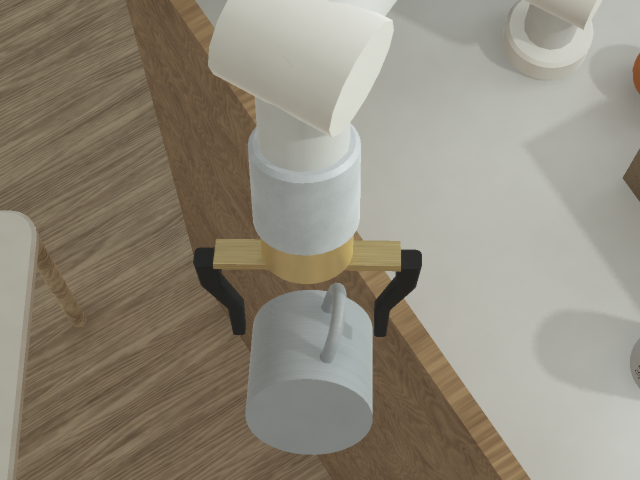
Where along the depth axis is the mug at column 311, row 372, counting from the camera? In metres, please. 0.86 metres
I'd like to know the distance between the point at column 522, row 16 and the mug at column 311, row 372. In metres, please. 0.64 metres
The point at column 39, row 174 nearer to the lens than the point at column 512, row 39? no
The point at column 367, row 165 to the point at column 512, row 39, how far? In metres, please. 0.21 metres
